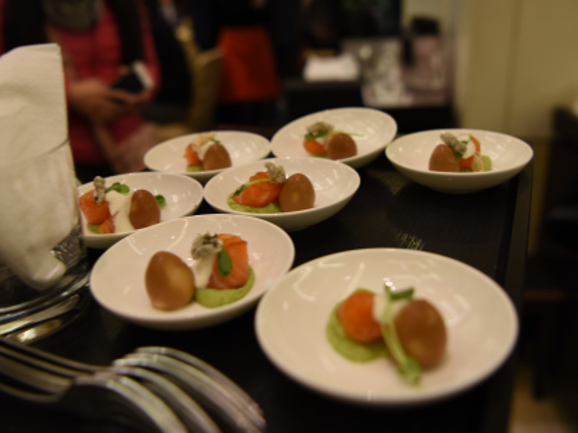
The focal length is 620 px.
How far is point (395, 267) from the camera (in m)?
0.321
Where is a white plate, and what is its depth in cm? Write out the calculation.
Position in the image: (379, 377)
Opposite edges: (256, 324), (515, 324)
Size in the image = 515 - 256 = 259 px
True size ~ 11.7 cm
Depth = focal length * true size / size in the image = 620 * 11.7 / 259 = 28.0 cm
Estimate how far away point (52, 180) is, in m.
0.297
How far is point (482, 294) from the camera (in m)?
0.286
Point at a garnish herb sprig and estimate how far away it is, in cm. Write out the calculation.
Position in the image: (393, 337)
Opposite edges: (388, 282), (408, 380)
Size in the image = sqrt((408 - 388)**2 + (380 - 282)**2) = 100 px
True size ~ 4.2 cm
Depth = focal length * true size / size in the image = 620 * 4.2 / 100 = 26.0 cm
